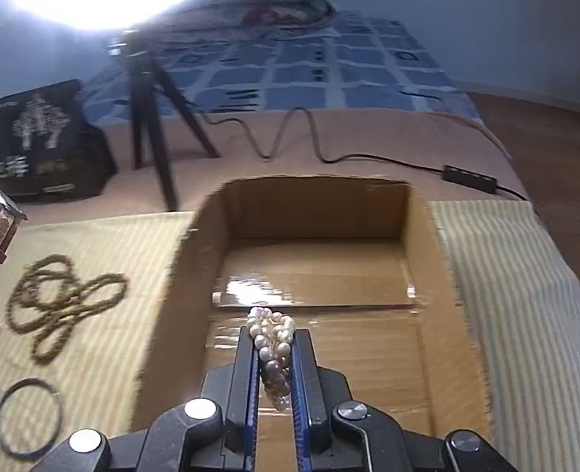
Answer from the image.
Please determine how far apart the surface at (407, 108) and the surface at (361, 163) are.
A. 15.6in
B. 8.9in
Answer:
B
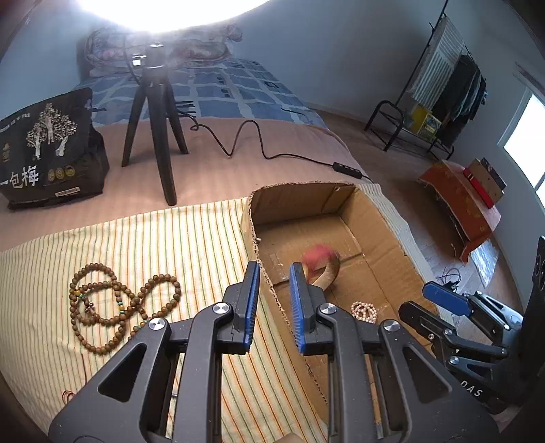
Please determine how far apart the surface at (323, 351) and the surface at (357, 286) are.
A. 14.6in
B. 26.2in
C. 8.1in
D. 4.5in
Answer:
C
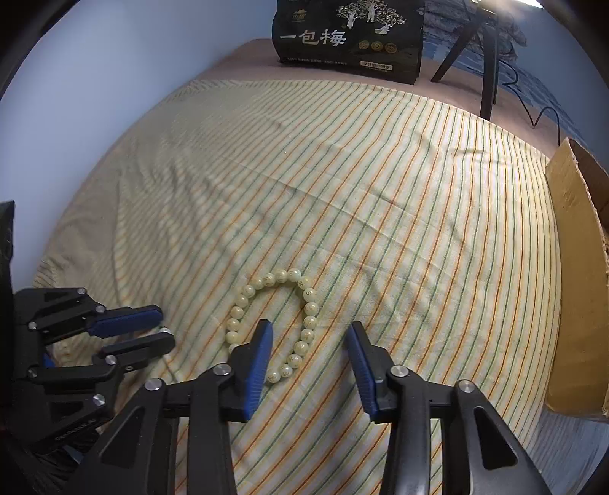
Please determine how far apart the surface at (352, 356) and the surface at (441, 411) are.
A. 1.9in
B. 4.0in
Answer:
A
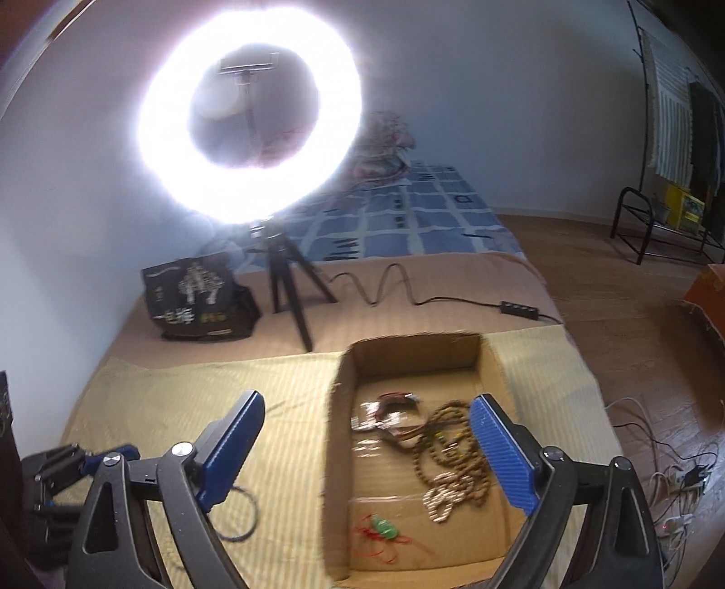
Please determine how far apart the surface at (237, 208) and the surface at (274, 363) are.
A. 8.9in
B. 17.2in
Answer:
A
